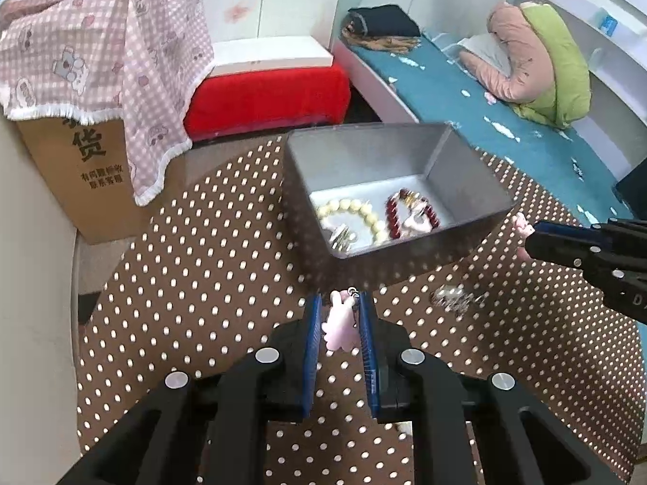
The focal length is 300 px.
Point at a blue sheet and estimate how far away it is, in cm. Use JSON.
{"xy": [509, 125], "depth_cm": 106.4}
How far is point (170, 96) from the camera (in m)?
0.667
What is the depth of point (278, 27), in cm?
120.5
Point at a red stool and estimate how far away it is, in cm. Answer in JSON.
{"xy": [269, 96], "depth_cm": 114.0}
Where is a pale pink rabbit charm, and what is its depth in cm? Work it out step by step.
Pixel: (339, 329)
Endpoints: (338, 291), (341, 349)
Size in pixels = √((341 - 338)² + (349 - 291)²) = 58 px
Actual size ≈ 2.5 cm
Depth = focal length × actual size / size in pixels = 300 × 2.5 / 58 = 12.9 cm
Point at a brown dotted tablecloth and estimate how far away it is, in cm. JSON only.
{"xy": [206, 269], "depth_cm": 19.3}
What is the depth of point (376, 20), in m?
1.115
